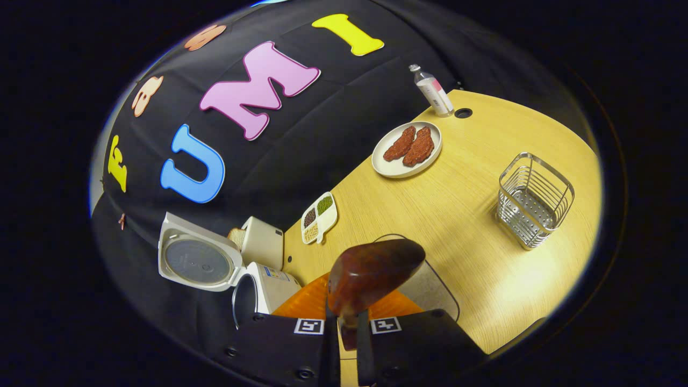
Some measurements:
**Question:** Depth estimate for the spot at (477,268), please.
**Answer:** The spot at (477,268) sits about 0.179 m away.

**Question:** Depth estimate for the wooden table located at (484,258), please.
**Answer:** The wooden table located at (484,258) sits about 0.180 m away.

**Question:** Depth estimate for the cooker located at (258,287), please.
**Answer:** The cooker located at (258,287) sits about 0.260 m away.

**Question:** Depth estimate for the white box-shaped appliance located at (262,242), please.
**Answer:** The white box-shaped appliance located at (262,242) sits about 0.518 m away.

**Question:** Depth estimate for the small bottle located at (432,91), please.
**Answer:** The small bottle located at (432,91) sits about 0.318 m away.

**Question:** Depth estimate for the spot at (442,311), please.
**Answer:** The spot at (442,311) sits about 0.063 m away.

